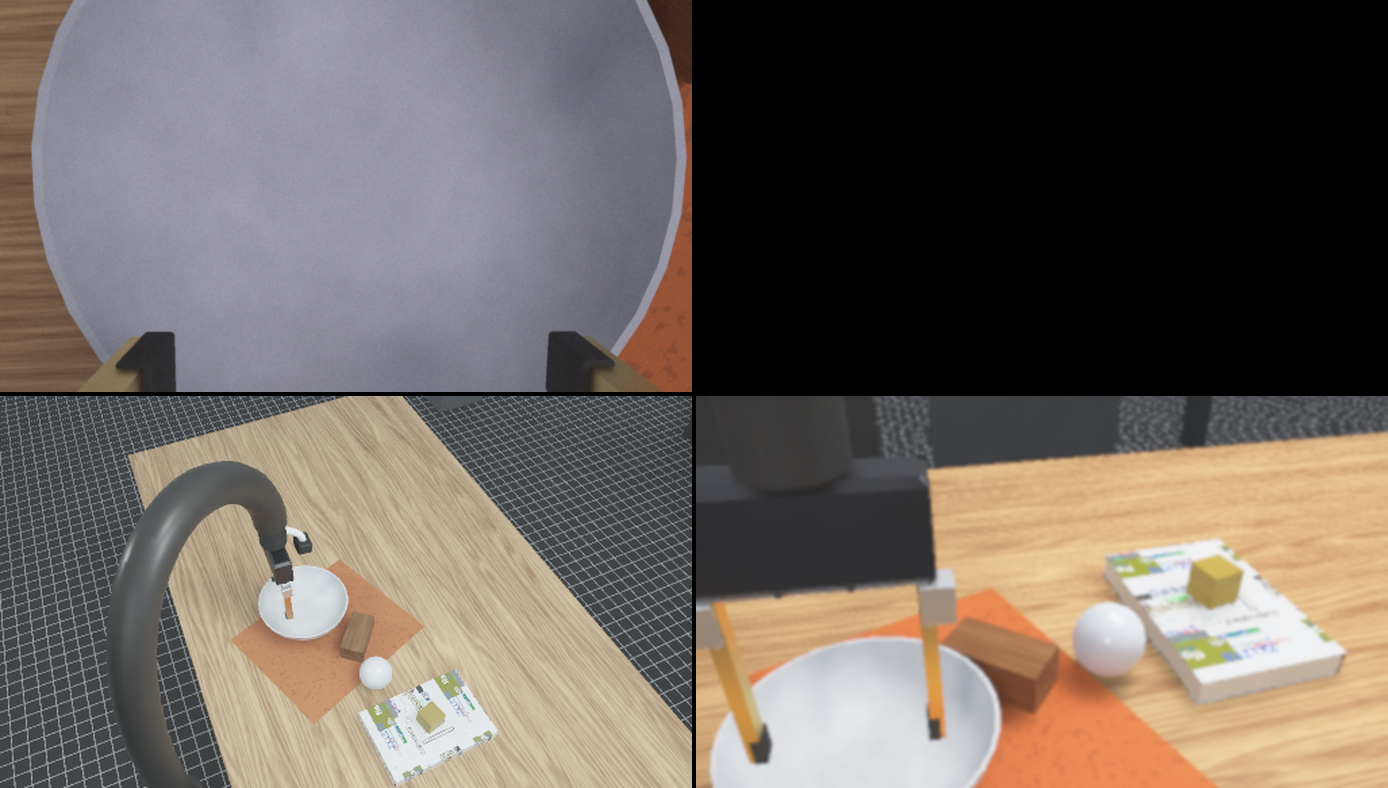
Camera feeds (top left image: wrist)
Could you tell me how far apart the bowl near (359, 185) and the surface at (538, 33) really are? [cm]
8.5 centimetres
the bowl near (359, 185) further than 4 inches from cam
Yes
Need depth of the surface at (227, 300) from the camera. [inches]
7.8 inches
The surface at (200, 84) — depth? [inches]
7.5 inches
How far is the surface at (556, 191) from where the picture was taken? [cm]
19.3 centimetres
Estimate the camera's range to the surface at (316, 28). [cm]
19.6 centimetres
